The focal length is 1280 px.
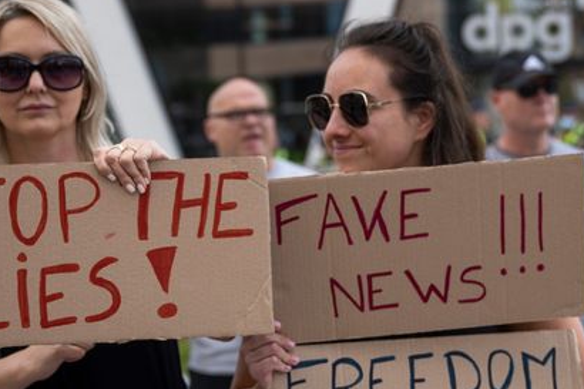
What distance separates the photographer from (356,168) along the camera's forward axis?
8.11 ft

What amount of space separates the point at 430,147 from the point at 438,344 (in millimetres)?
454

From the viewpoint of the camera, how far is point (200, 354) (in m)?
4.40

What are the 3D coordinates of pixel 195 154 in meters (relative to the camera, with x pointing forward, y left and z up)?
(16.92, 1.27, 0.52)

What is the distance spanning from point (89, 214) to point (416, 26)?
0.84 m

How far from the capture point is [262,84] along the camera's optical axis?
17.3 meters

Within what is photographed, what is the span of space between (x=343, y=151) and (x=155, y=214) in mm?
492

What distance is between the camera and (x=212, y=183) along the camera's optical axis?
211 centimetres

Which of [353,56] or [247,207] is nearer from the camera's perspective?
[247,207]

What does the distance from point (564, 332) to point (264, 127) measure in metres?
3.23

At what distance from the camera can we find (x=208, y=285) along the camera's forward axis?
2109 millimetres

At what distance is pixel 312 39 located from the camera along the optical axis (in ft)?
56.4

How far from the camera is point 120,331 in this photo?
6.90 feet

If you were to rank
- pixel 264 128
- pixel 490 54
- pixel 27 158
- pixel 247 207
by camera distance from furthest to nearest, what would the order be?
pixel 490 54
pixel 264 128
pixel 27 158
pixel 247 207

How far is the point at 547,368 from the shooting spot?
2264mm

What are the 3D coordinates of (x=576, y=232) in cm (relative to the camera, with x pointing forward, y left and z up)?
(227, -50, -7)

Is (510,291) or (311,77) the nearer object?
(510,291)

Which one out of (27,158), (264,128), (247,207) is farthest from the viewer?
(264,128)

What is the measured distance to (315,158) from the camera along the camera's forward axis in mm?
16207

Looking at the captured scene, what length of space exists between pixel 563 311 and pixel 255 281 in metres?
0.56

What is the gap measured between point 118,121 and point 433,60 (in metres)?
14.9

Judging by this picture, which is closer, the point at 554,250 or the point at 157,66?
the point at 554,250

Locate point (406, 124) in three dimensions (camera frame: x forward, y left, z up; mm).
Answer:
(2483, -221, 134)
